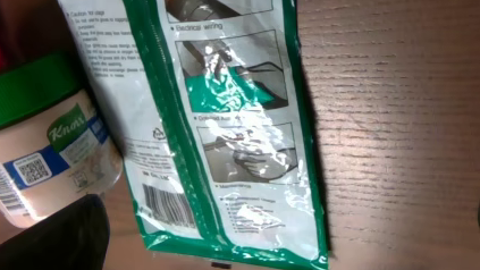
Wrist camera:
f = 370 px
The jar is positioned to the gripper's left.
